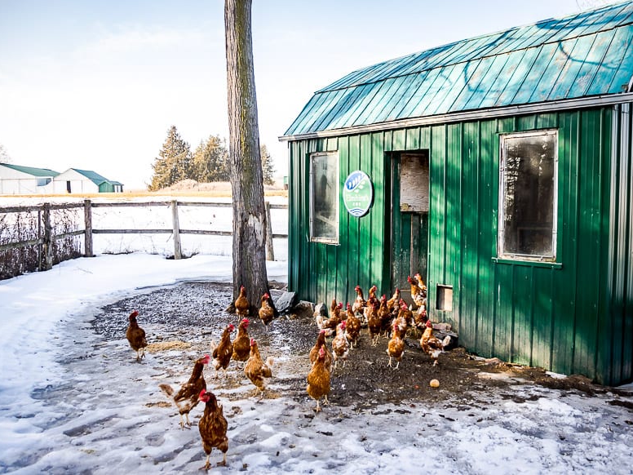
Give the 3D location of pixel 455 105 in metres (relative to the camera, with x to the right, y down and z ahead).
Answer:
(1.88, -1.78, 7.01)

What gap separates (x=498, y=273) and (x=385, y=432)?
9.56ft

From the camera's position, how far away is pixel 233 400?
5.36m

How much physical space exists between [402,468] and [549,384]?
2600 millimetres

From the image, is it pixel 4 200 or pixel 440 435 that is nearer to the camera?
pixel 440 435

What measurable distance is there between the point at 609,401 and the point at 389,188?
169 inches

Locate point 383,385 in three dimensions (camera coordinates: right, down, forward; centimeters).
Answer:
(75, 165, 580)

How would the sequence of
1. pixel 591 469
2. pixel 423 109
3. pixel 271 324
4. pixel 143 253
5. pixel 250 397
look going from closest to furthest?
pixel 591 469 < pixel 250 397 < pixel 423 109 < pixel 271 324 < pixel 143 253

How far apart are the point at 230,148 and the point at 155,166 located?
2254 inches

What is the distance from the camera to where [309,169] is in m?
9.57

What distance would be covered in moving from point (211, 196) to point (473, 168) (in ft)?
113

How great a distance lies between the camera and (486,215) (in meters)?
6.68

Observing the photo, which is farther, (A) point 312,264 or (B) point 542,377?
(A) point 312,264

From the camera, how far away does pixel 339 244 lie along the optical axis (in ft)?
29.4

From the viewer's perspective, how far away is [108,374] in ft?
20.7

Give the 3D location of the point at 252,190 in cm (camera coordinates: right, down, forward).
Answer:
(-115, -85, 937)

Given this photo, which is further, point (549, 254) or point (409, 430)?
point (549, 254)

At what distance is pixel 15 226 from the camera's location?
13.3 meters

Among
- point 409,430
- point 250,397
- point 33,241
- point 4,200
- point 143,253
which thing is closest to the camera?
point 409,430

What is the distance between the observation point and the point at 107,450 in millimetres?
4238

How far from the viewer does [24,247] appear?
507 inches

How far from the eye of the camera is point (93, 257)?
1564 centimetres

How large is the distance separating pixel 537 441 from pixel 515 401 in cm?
91
